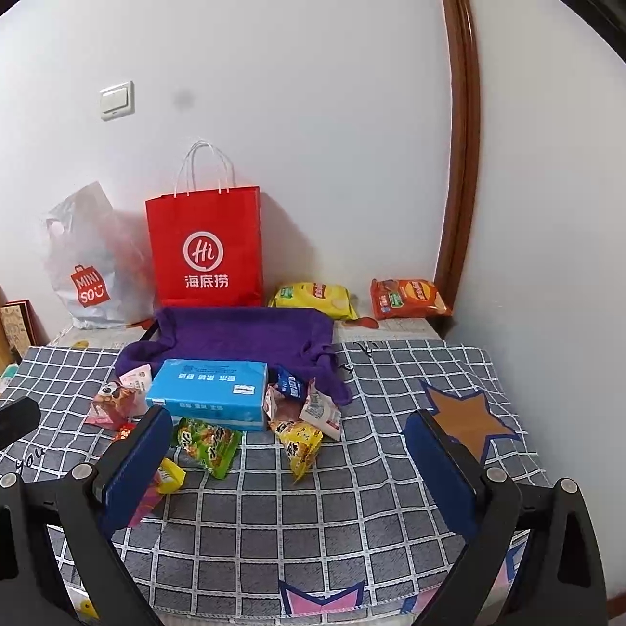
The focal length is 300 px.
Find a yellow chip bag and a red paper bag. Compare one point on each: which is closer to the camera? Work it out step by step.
Yellow chip bag: at (329, 298), depth: about 65.1 cm
Red paper bag: at (206, 235), depth: about 55.1 cm
Compare the depths: 55.1 < 65.1
Answer: red paper bag
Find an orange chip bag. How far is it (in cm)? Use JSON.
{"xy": [393, 298], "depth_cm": 65.8}
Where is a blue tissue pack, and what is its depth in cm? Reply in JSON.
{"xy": [214, 392], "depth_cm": 35.8}
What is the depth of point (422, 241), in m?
0.675
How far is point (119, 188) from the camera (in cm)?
56.2
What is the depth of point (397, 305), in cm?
64.5
